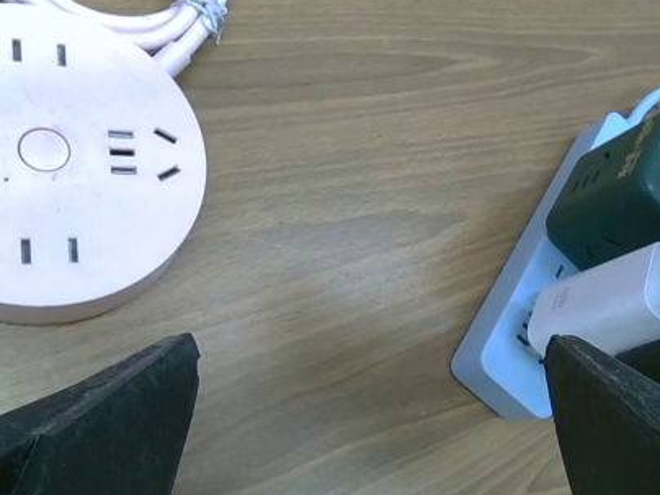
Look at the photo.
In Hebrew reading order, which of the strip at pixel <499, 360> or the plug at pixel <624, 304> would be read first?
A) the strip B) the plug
B
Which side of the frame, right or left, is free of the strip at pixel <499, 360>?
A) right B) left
B
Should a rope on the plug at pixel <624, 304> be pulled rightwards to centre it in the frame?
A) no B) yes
A
